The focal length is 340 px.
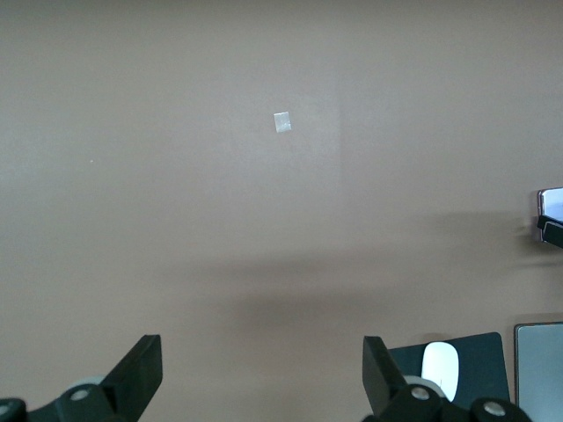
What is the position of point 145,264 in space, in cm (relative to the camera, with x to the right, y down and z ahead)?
(-23.8, 8.5, 58.4)

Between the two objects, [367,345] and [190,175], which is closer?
[367,345]

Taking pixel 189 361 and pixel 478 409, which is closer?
pixel 478 409

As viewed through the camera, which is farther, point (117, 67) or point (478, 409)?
point (117, 67)

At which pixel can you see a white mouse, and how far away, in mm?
(440,367), 560 mm

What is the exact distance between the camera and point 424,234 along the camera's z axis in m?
0.561

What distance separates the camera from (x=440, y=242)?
0.561 m

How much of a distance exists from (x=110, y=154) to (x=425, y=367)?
2.082ft

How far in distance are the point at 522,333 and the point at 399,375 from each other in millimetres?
588

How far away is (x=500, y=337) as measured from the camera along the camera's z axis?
0.570m

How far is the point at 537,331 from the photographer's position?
1.839 ft

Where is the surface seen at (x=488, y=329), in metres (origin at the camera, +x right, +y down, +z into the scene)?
(0.346, 0.194, 0.572)

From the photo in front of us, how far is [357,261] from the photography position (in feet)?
1.868

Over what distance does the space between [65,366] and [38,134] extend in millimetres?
411

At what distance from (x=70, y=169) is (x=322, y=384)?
0.569m

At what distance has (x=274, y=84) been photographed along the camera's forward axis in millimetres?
546

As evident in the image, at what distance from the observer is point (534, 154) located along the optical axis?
54.2cm

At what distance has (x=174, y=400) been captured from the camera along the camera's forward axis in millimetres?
607
